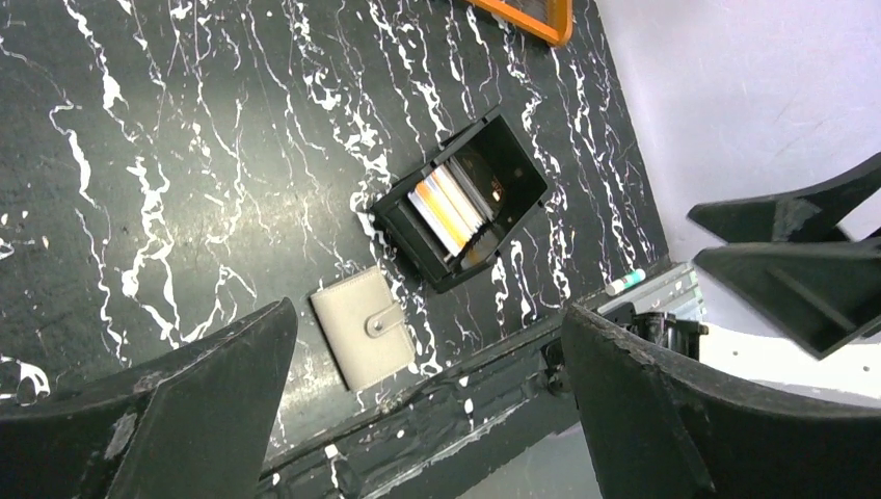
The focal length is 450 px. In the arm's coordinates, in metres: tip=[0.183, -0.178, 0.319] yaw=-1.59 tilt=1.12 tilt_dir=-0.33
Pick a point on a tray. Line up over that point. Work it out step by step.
Tray: at (519, 172)
Going straight down, the gripper lands at: (247, 317)
Error right in the picture: about 0.282 m
Error up in the picture: about 0.171 m
Picture right, in the arm's axes = (cos(yaw), sin(yaw)) = (cos(-1.59), sin(-1.59)) = (-0.019, -1.000)
Picture up, in the arm's axes = (-sin(yaw), cos(yaw)) = (1.000, -0.019)
Move = error right * picture right + error up * picture up = 0.282 * (-0.019, -1.000) + 0.171 * (1.000, -0.019) = (0.166, -0.285) m
Goal = tip + move = (0.183, -0.178) + (0.166, -0.285) = (0.349, -0.463) m
Length of the move = sqrt(0.166^2 + (-0.285)^2) = 0.330 m
Lined up before moving (within 0.02 m)? 0.330 >= 0.02, so no
